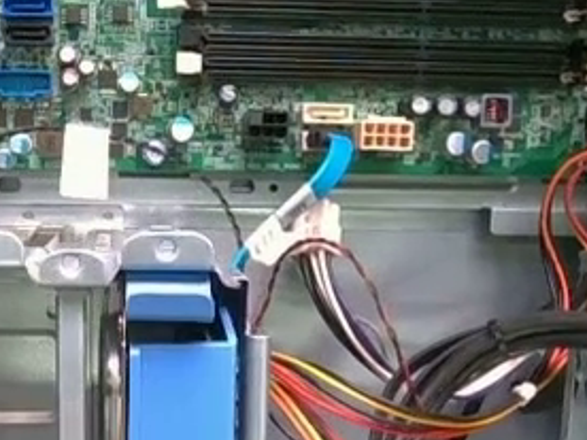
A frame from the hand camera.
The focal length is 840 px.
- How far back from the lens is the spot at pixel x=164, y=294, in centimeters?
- About 15.5 cm
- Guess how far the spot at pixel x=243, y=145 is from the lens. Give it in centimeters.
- About 30.1 cm
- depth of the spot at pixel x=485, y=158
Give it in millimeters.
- About 315 mm
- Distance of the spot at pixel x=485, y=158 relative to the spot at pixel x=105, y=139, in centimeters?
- About 14.1 cm
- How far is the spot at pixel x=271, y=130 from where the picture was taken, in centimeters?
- About 29.6 cm
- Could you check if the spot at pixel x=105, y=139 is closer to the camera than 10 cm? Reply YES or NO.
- NO
